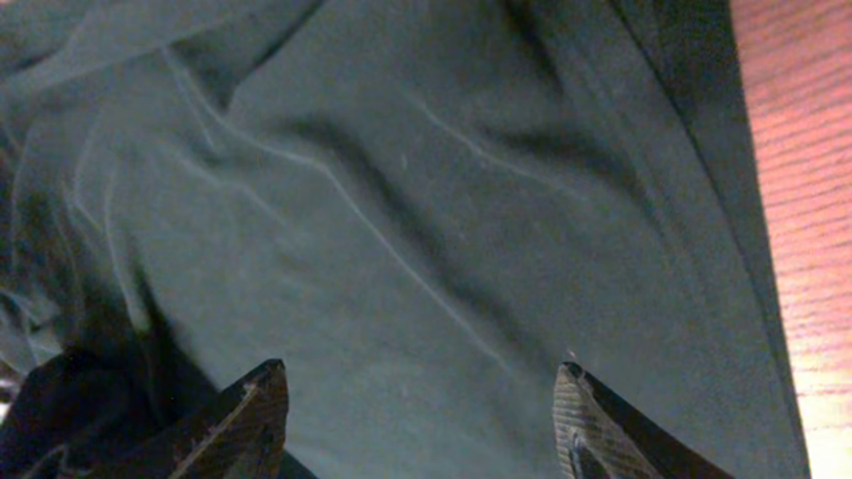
**Question:** How far forward of the tool tip is the dark garment at pixel column 418, row 192, along the tool axis? In centimetres, please.
**Answer:** For the fingertips to be even with the dark garment at pixel column 418, row 192, the arm must advance 10.9 cm.

**Question:** How far must the end effector travel sideways and vertically to aim directly at the dark garment at pixel column 418, row 192? In centimetres, please.
**Answer:** Getting the TCP in line with the dark garment at pixel column 418, row 192 takes 0.2 cm to the left and 1.0 cm up.

